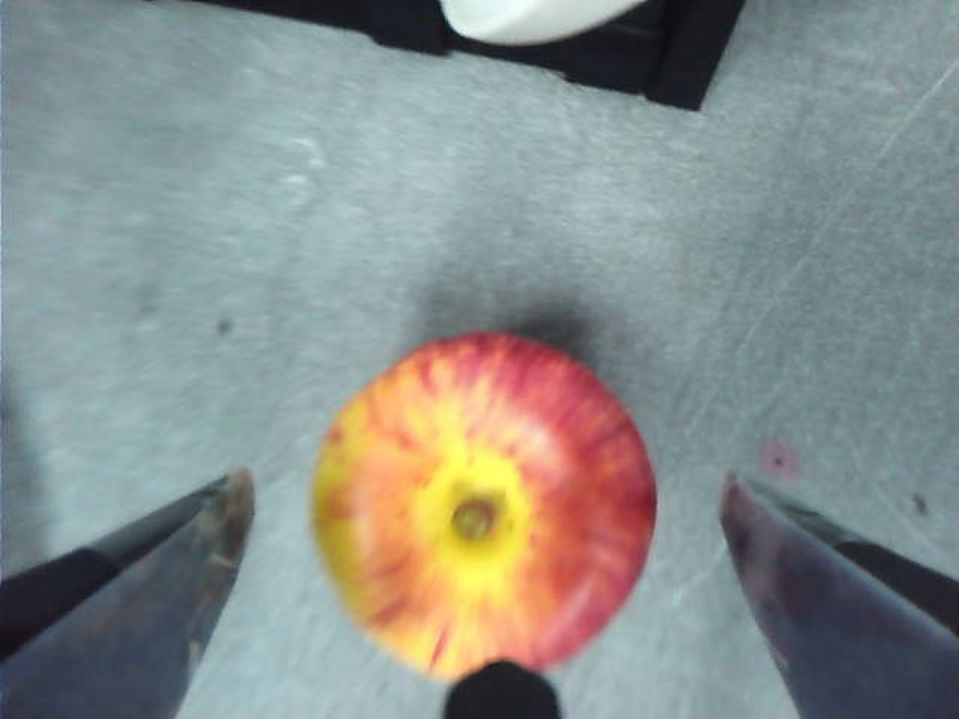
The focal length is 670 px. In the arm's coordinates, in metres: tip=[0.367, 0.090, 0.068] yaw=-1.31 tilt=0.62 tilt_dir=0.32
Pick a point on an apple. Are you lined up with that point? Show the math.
Apple: at (486, 504)
Where the gripper would land, going straight down: (490, 487)
Gap right in the picture ≈ 0.000 m
Gap up in the picture ≈ -0.003 m
Picture right, in the arm's axes = (cos(yaw), sin(yaw)) = (cos(-1.31), sin(-1.31)) = (0.258, -0.966)
Picture up, in the arm's axes = (-sin(yaw), cos(yaw)) = (0.966, 0.258)
Move = gap right × picture right + gap up × picture up = 0.000 × (0.258, -0.966) + (-0.003) × (0.966, 0.258) = (-0.003, -0.001) m
New position = tip + move = (0.367, 0.090) + (-0.003, -0.001) = (0.364, 0.089) m
Length of the move = √((-0.003)² + (-0.001)²) = 0.003 m
Lined up (within 0.02 m)? 0.003 < 0.02, so yes
